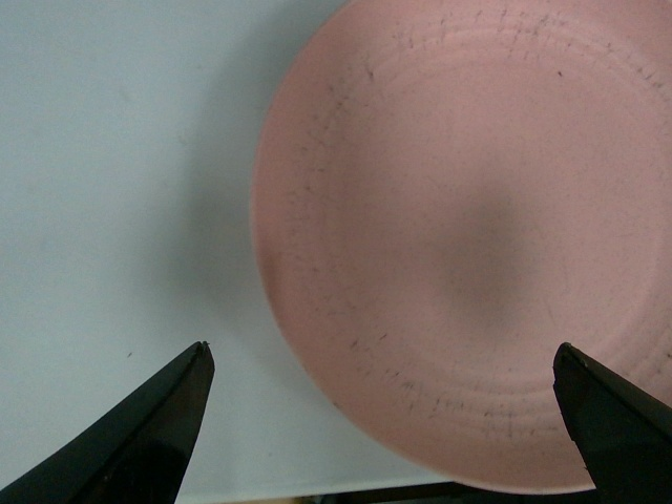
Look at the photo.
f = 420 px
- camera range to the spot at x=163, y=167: 19.4 cm.
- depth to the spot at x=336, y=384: 17.1 cm.
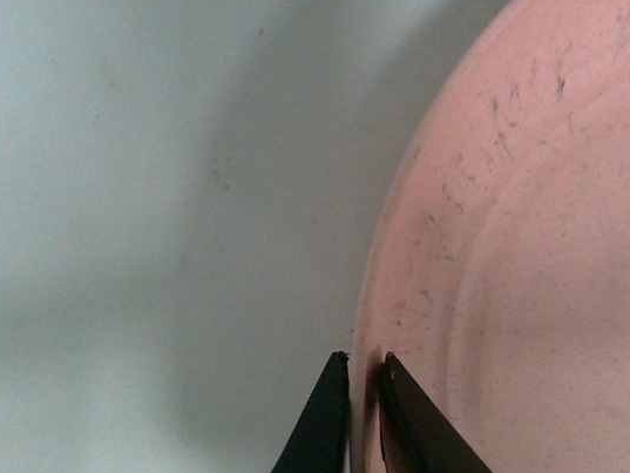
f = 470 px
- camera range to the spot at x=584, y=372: 11.3 cm.
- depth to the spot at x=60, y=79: 11.0 cm.
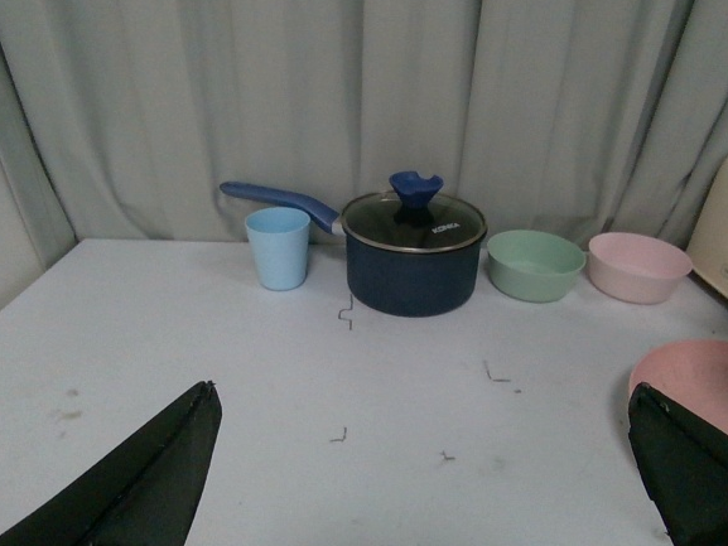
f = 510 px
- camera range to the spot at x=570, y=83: 58.5 cm.
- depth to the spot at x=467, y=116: 60.8 cm.
